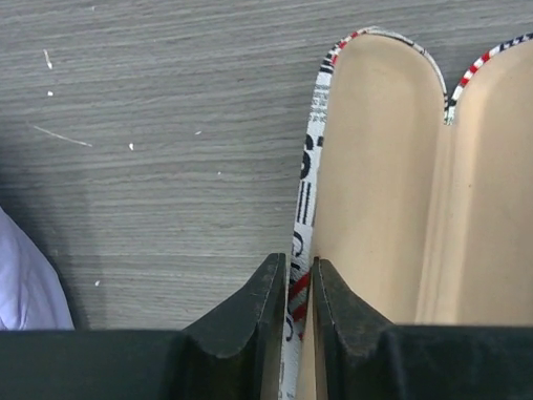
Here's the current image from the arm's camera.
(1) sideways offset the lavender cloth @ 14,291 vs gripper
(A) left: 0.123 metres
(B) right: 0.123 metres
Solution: A
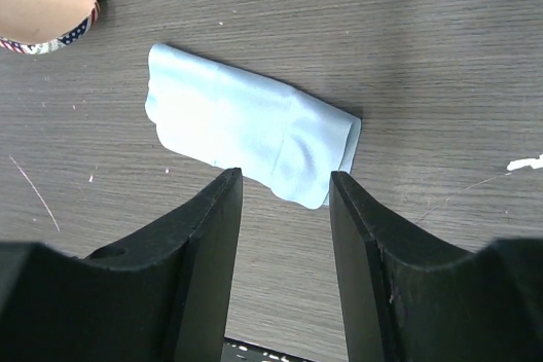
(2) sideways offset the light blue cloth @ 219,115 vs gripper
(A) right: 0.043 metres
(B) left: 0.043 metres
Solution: B
